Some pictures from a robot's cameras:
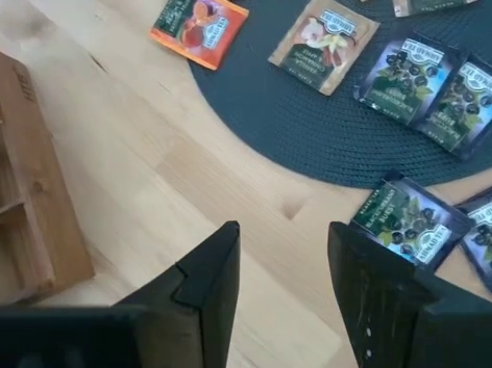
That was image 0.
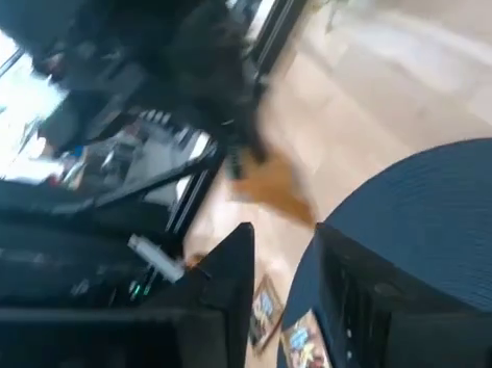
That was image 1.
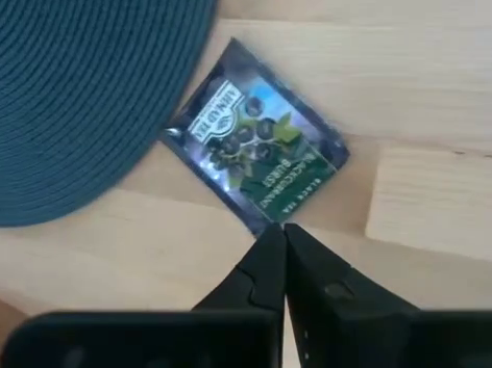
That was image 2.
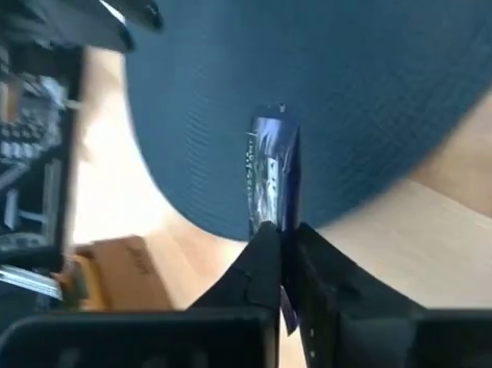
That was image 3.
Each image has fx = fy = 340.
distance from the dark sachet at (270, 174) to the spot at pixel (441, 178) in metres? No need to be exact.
0.07
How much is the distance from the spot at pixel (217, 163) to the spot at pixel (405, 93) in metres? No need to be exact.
0.14
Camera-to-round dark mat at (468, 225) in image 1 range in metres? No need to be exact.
0.23
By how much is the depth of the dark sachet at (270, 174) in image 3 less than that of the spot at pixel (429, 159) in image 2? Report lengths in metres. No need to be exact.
0.03
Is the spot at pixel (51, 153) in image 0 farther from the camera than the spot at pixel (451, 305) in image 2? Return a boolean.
true
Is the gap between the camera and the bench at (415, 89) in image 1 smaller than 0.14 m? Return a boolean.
false
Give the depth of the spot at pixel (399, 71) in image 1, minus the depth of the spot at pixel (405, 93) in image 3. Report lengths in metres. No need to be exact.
0.18
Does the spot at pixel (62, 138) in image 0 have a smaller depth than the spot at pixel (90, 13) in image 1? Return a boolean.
false
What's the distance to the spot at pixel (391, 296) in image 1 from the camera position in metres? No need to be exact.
0.06
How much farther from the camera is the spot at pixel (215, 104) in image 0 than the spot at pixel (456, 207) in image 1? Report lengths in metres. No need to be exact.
0.08
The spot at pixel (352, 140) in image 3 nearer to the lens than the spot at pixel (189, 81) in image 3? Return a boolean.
true
